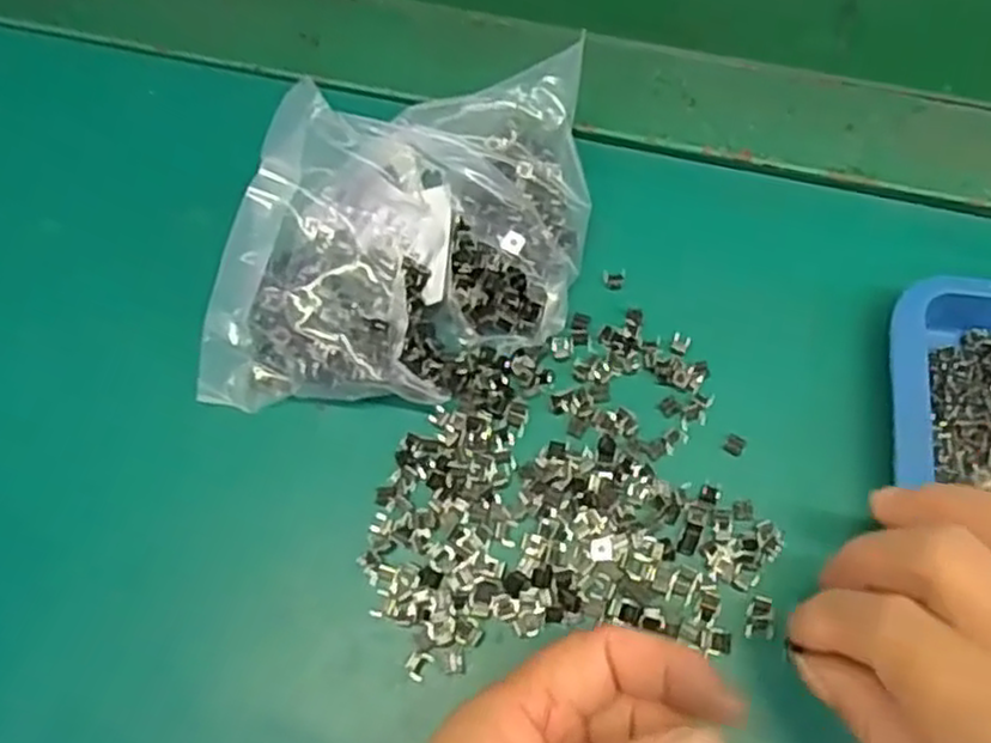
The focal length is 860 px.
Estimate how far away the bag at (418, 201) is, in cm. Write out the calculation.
Endpoints: (231, 226), (587, 226)
Actual span ~ 12.4 cm
Span in the image = 587 - 231 = 356 px
Depth = focal length * actual span / span in the image = 860 * 12.4 / 356 = 30.0 cm
